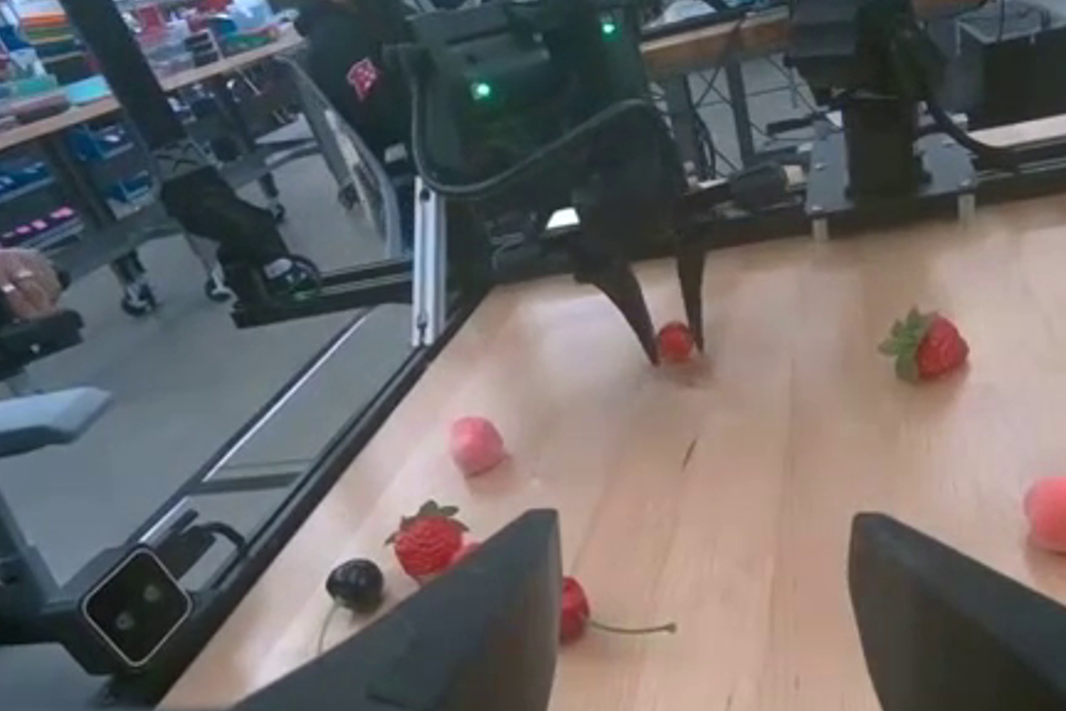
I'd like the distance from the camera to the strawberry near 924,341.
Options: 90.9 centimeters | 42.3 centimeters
42.3 centimeters
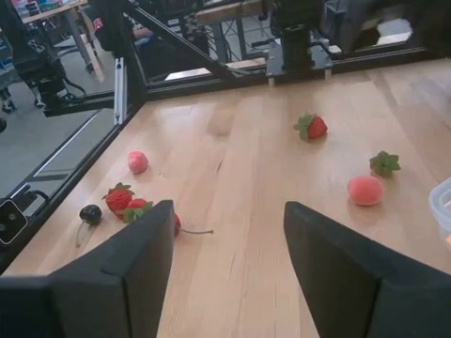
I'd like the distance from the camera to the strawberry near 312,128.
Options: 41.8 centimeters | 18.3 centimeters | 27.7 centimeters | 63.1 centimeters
41.8 centimeters
